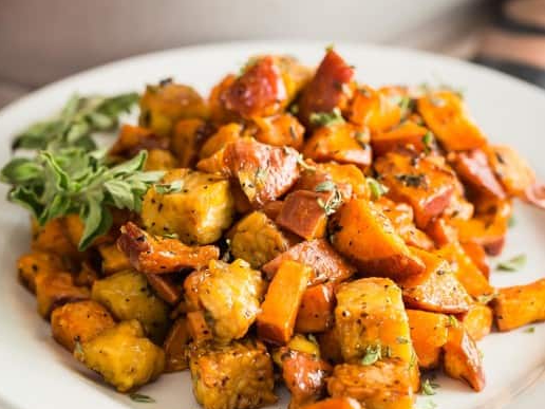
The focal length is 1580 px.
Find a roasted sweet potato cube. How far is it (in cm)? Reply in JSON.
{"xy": [162, 252], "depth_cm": 53.9}
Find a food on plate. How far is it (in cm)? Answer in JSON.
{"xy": [276, 242], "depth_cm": 54.3}
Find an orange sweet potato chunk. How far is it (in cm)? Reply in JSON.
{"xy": [373, 242], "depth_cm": 53.7}
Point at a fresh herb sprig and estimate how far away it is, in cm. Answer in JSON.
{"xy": [77, 187], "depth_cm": 56.8}
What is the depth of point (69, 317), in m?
0.544
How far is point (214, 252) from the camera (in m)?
0.547
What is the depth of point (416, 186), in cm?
57.3
